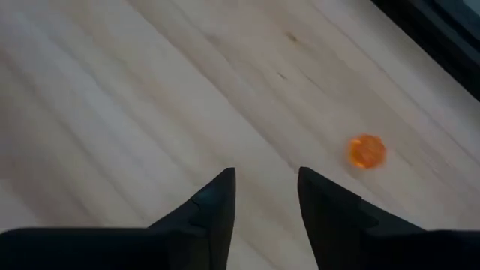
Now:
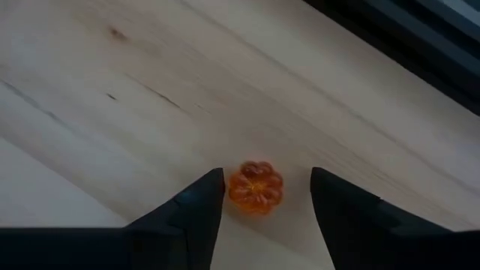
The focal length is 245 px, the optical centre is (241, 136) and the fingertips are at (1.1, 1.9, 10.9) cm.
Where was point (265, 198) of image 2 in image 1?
[370, 158]
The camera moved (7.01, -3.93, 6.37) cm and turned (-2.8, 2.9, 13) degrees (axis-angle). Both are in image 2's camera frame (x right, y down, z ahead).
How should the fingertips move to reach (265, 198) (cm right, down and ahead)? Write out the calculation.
Match in image 1: (370, 158)
Lens distortion: small
Corrected for the turn = (370, 158) rotated by (2.8, -2.9, -13) degrees = (355, 118)
Disparity in x = 355 - 265 = 90 px
Pixels from centre = 355 - 241 = 114 px
Depth = (focal length · move right - pixels from centre · move ahead) / disparity = (245 · 7.01 - 114 · 6.37) / 90 = (1717.45 - 726.18) / 90 = 991.27 / 90 = 11.0 cm
Right of the camera = (x - centre x) · depth / focal length = (265 - 241) · 11.0 / 245 = 1.1 cm
Down from the camera = (y - centre y) · depth / focal length = (198 - 136) · 11.0 / 245 = 2.8 cm
Offset = (right, down, depth) - fingertips = (1.1, 2.8, 11.0) - (1.1, 1.9, 10.9) = (0.0, 0.9, 0.1) cm
Between the fingers? yes
